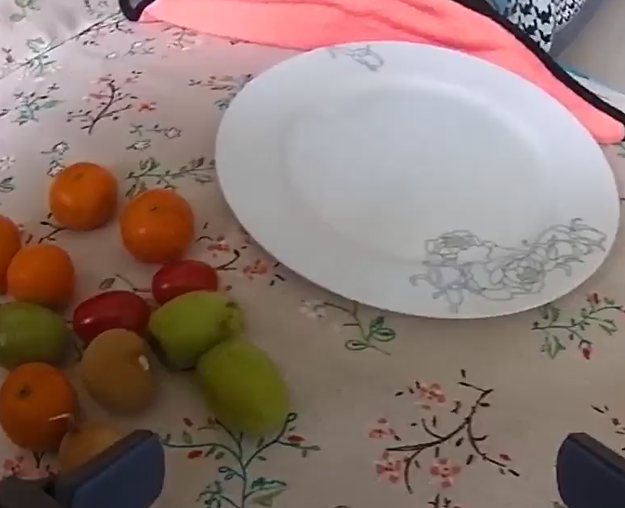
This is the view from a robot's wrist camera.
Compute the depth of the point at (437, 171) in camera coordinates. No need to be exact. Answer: Around 0.30 meters.
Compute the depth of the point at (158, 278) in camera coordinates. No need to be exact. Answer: Around 0.24 meters.
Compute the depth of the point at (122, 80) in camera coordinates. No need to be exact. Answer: Around 0.35 meters.
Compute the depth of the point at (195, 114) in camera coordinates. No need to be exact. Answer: Around 0.33 meters.
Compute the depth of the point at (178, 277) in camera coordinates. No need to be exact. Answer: Around 0.24 meters.
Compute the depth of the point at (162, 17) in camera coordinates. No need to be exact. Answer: Around 0.39 meters.
